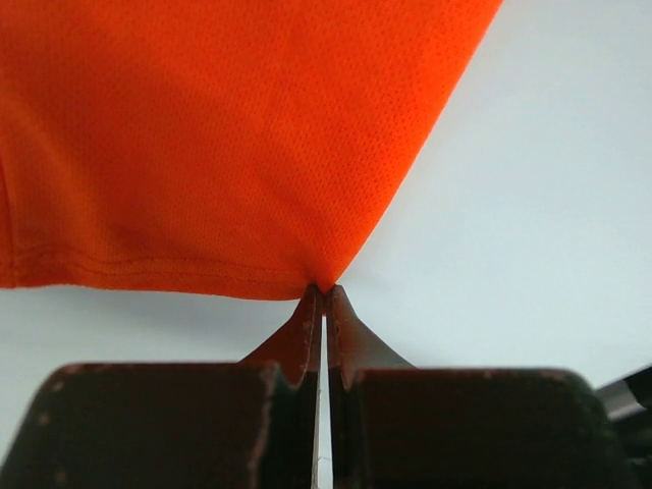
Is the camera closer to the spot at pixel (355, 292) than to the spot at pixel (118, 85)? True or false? False
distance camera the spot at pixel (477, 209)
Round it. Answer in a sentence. I'd say 13 centimetres.
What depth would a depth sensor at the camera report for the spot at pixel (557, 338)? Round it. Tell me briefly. About 19 centimetres from the camera.
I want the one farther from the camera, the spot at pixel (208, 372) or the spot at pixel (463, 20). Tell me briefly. The spot at pixel (463, 20), by depth.
